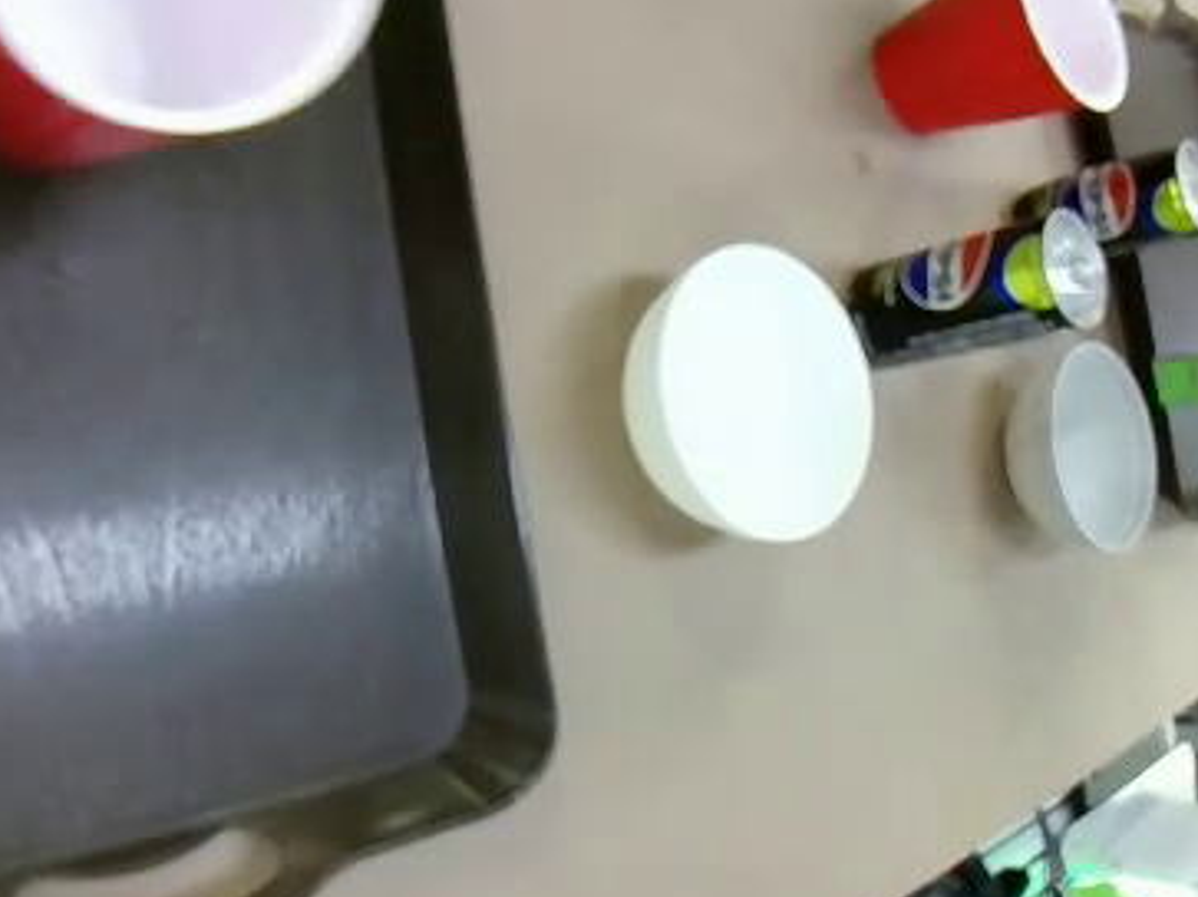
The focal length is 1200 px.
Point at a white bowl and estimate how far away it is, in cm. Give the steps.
Location: (744, 377)
Endpoints: (749, 245), (749, 535)
Apparent size = 535 - 245 = 290 px
Actual size ≈ 11.0 cm
Distance = focal length × actual size / apparent size = 1200 × 11.0 / 290 = 45.5 cm
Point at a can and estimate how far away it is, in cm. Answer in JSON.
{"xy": [1008, 285], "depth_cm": 48.5}
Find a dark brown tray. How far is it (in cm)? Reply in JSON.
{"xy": [67, 516], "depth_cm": 31.5}
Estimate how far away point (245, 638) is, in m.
0.349
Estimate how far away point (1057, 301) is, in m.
0.479
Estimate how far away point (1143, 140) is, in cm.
80.6
